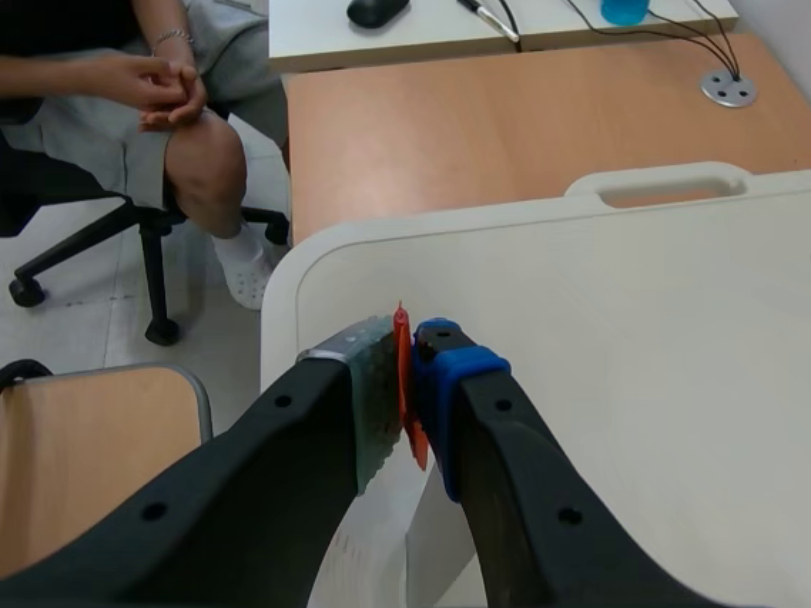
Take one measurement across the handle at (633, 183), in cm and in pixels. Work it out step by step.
Physical size ≈ 12.3 cm
Edge pixels: (570, 187), (751, 177)
Size in pixels = √((751 − 570)² + (187 − 177)²) = 181 px
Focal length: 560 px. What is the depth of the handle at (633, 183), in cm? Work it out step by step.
Depth = focal length × physical size ÷ size in pixels = 560 × 12.3 ÷ 181 = 38.1 cm
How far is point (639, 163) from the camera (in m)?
0.68
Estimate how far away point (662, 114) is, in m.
0.72
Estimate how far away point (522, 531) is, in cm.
6.4
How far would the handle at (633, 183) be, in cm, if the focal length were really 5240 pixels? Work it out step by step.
Depth = focal length × physical size ÷ size in pixels = 5240 × 12.3 ÷ 181 = 356.1 cm
